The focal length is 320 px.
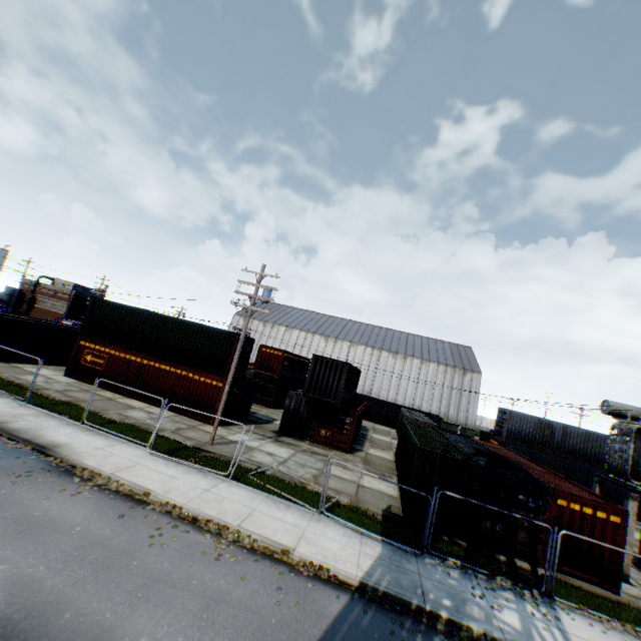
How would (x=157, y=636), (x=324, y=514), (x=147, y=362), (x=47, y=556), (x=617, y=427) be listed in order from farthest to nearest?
(x=147, y=362)
(x=617, y=427)
(x=324, y=514)
(x=47, y=556)
(x=157, y=636)

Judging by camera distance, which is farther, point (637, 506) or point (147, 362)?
point (637, 506)

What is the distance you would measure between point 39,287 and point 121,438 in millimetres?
59382

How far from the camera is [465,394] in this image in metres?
53.9

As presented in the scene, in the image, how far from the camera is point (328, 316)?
237 feet

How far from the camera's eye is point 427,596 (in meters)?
8.71

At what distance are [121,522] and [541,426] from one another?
33.8 meters

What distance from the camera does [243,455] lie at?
16.2 metres

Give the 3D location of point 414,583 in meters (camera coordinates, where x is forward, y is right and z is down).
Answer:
(9.15, 2.67, 7.50)

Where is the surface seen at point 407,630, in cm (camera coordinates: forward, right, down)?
(756, 204, 731)

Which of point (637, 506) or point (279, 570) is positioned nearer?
point (279, 570)

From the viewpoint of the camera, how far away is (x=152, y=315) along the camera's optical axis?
882 inches

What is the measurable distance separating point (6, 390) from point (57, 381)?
4.43 metres

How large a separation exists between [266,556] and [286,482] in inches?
195

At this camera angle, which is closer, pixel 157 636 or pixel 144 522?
pixel 157 636

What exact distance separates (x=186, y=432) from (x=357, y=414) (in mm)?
10936

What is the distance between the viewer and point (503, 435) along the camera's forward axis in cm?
3031

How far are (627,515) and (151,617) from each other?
635 inches

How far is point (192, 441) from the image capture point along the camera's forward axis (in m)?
16.2

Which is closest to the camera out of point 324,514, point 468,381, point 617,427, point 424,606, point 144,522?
point 424,606

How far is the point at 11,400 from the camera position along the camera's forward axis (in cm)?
1524

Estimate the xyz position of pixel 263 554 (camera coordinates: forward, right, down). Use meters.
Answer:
(8.98, -1.59, 6.56)

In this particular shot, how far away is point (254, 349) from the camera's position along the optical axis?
2447 inches
